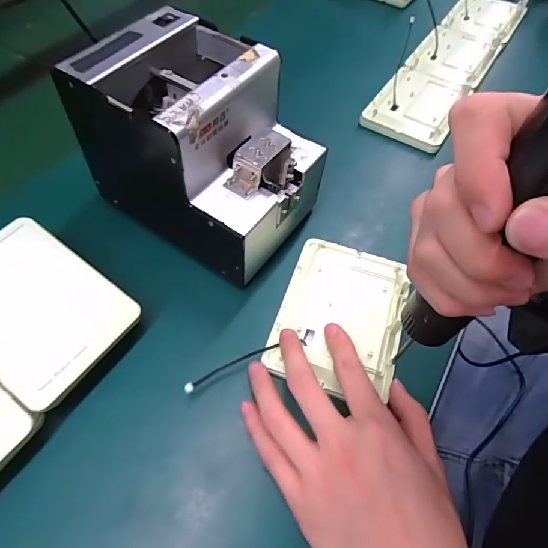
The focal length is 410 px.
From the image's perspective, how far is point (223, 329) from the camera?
1.124ft

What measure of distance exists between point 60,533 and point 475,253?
0.964 feet

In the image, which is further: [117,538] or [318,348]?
[318,348]

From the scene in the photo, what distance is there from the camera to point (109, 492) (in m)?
0.274

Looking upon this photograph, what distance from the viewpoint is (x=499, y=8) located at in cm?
63.8

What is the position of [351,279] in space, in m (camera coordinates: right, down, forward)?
(0.067, 0.004, 0.359)

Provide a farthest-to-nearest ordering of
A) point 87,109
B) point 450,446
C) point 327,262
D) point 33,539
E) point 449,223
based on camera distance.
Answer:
point 450,446 > point 327,262 > point 87,109 > point 33,539 > point 449,223

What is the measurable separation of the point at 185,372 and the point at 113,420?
62 millimetres

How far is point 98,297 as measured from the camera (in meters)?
0.312

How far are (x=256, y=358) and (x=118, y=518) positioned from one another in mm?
140

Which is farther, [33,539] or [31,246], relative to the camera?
[31,246]

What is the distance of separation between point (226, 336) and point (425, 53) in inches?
18.97

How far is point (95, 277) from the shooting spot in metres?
0.318

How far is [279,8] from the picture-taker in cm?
65.0

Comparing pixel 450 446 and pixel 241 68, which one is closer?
pixel 241 68

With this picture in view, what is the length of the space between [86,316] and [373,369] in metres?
0.222

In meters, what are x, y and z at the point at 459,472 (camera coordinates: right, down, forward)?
(0.195, 0.210, 0.449)

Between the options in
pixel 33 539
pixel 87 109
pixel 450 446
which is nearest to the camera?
pixel 33 539

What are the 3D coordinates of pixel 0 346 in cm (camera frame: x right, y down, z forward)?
(-19.6, 5.1, 28.3)

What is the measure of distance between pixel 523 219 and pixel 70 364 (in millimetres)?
285

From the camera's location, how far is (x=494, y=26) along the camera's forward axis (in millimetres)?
607

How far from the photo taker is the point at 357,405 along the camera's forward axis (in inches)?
10.55

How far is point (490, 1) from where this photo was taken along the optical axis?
649 mm
